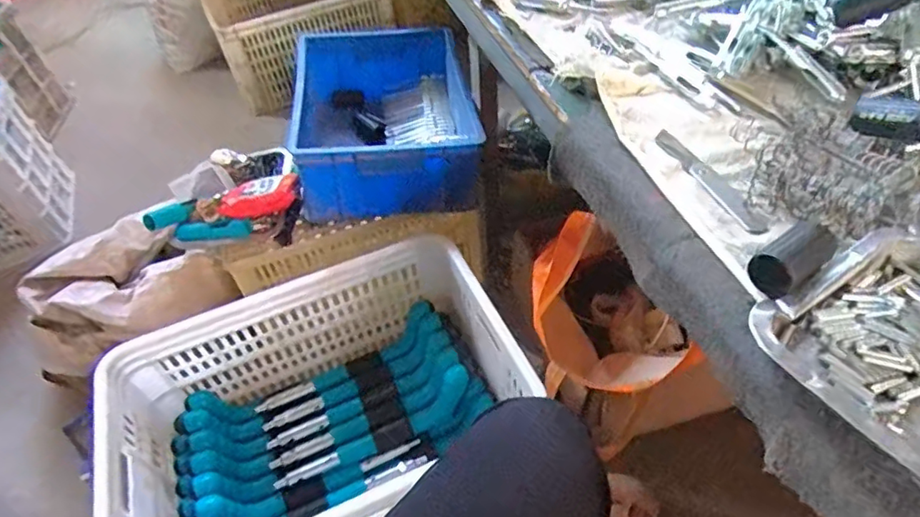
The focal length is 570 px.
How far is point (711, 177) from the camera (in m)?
0.503
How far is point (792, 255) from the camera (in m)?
0.392
